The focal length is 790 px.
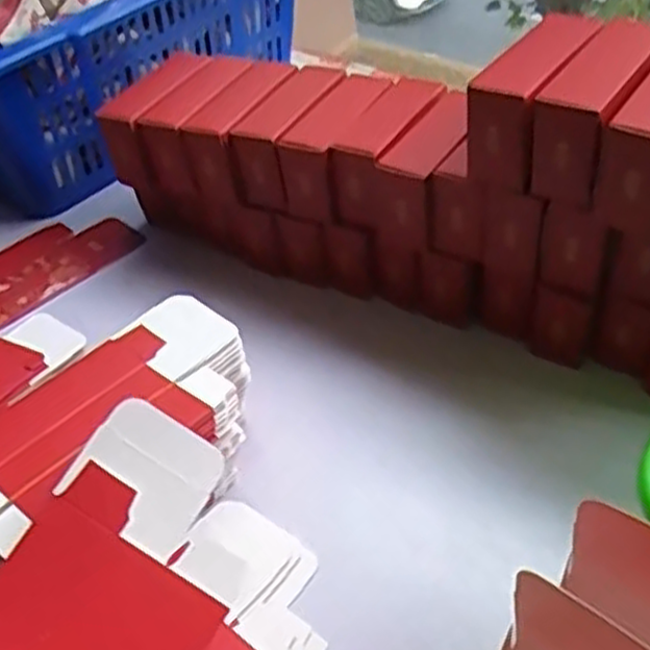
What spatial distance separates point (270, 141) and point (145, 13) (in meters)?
0.213

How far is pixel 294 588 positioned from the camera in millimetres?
357

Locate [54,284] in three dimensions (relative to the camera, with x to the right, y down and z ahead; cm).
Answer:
(-18.3, -2.7, 54.2)

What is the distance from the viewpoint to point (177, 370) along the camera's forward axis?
1.294 ft

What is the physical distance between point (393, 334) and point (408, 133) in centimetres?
11.9

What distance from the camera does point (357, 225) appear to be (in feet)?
1.555

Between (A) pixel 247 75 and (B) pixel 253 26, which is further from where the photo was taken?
(B) pixel 253 26

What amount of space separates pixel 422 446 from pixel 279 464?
8.1cm

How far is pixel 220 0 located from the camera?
652 mm

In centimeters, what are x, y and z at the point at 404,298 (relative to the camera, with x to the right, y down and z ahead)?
(4.9, -1.6, 48.8)

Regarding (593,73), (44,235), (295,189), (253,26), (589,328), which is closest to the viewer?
(593,73)

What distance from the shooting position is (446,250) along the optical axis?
1.460ft

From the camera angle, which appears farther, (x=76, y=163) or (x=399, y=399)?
(x=76, y=163)

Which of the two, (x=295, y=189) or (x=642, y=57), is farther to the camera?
(x=295, y=189)

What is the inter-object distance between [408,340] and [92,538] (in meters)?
0.240

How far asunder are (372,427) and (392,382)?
0.110 ft

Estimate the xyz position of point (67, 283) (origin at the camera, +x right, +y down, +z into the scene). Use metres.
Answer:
(-0.175, -0.028, 0.544)

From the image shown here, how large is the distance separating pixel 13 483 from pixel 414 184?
9.79 inches

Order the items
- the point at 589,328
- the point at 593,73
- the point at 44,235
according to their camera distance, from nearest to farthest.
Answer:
the point at 593,73, the point at 589,328, the point at 44,235

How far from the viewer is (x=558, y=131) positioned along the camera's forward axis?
359mm

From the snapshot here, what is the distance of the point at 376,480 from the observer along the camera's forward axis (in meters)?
0.429

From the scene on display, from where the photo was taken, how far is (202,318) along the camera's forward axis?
1.346 ft

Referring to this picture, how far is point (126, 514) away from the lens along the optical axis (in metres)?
0.300
